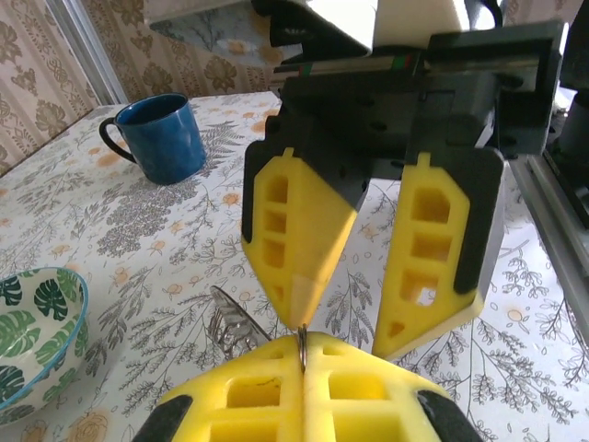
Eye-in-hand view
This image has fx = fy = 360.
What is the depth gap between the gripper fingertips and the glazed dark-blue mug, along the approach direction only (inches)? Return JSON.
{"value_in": 13.1}
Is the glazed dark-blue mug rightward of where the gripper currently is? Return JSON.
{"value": false}
